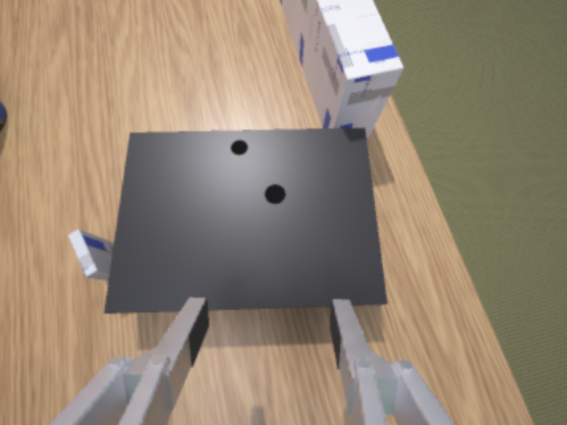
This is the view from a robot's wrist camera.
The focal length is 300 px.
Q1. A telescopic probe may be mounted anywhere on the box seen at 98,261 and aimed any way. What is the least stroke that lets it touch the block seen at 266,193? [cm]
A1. approx. 0.9 centimeters

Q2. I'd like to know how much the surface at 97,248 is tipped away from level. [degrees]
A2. approx. 90°

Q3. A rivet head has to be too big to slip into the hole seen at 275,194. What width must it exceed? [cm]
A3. approx. 1.9 centimeters

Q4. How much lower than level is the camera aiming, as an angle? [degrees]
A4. approx. 73°

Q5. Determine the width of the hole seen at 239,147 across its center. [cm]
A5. approx. 1.6 centimeters

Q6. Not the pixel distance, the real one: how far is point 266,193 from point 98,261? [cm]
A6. approx. 15.1 centimeters

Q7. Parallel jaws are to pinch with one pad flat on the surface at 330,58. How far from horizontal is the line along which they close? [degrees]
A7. approx. 0°

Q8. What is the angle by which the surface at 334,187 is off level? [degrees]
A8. approx. 0°

